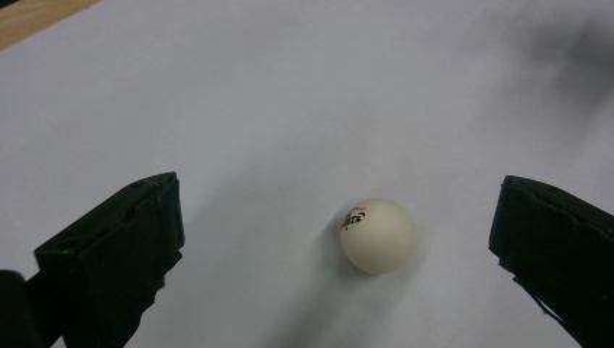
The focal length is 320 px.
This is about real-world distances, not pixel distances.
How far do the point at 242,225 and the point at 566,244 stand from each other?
159mm

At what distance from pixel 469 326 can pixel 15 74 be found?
0.36 m

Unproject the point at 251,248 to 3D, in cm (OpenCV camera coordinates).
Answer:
(-3.3, 4.4, 18.5)

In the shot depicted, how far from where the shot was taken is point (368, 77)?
0.26 m

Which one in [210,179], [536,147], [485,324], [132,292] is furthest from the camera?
[536,147]

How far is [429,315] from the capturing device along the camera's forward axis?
171 millimetres

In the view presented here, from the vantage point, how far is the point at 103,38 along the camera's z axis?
0.27 metres

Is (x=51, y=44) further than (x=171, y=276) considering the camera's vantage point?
Yes

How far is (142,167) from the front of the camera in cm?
21.0

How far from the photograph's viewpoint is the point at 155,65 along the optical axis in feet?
0.84

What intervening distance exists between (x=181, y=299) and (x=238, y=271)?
33 millimetres

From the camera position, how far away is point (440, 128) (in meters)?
0.24

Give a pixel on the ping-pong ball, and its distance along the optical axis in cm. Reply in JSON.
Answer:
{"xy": [378, 235], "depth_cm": 15.4}

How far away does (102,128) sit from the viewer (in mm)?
224

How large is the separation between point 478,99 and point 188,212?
0.777ft

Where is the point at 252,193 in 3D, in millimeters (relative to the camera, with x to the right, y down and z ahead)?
(-35, 12, 203)

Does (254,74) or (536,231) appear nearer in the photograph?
(536,231)

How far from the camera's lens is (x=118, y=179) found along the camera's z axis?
204 millimetres
